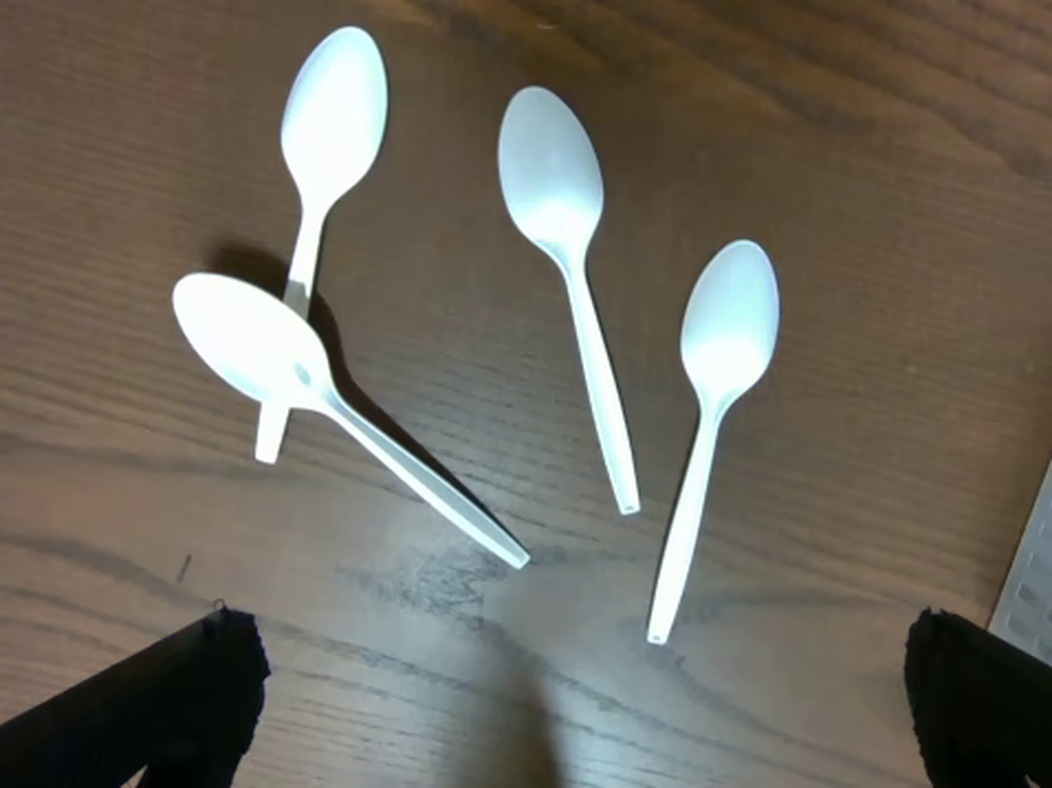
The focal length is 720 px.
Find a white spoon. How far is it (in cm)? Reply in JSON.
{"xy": [551, 174], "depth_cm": 26.6}
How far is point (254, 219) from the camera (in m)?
0.271
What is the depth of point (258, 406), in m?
0.284
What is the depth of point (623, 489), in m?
0.290
